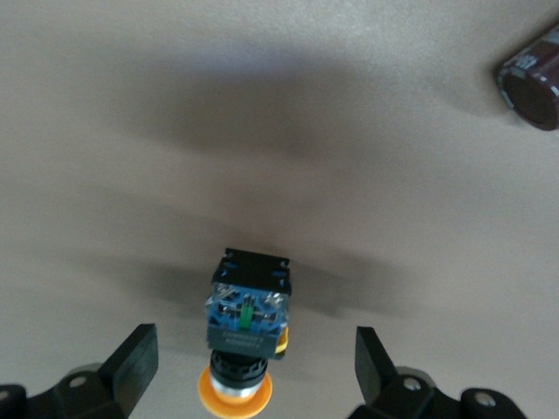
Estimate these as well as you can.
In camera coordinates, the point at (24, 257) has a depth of 6.8 in.
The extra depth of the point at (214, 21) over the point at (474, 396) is 1.1 in.
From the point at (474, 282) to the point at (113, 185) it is 7.2 in.
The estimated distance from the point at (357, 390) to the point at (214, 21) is 8.3 in.
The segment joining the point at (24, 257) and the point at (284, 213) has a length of 5.4 in.
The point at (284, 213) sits 6.2 in from the camera.
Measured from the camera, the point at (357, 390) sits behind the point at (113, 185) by 2.0 in.
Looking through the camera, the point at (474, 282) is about 6.7 in away.
